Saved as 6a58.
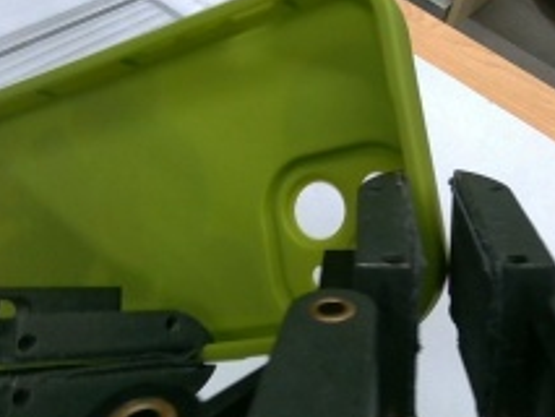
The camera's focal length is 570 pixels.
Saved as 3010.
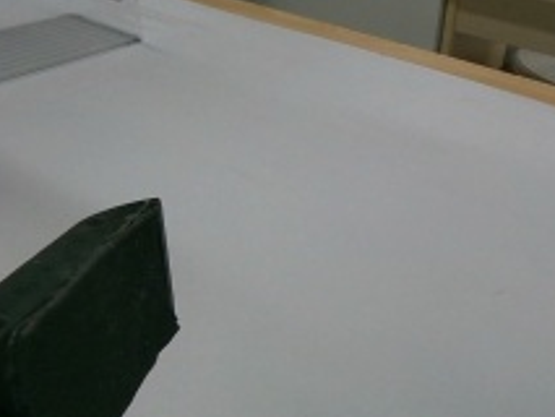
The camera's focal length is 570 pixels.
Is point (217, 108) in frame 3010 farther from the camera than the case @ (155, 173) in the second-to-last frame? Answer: Yep
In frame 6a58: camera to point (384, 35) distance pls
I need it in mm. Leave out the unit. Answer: 106
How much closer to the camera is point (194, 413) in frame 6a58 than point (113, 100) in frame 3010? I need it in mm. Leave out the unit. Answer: 340
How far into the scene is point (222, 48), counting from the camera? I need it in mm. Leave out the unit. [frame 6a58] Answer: 138
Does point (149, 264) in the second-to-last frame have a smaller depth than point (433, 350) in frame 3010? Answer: Yep
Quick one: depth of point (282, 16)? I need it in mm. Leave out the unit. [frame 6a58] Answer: 128
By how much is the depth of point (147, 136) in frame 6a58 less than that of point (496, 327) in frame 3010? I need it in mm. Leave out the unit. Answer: 70
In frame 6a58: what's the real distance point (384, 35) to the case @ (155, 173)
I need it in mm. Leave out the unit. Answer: 71
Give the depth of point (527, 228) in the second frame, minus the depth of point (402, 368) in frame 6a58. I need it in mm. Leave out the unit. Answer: 204
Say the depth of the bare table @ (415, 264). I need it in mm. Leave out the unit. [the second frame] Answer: 255
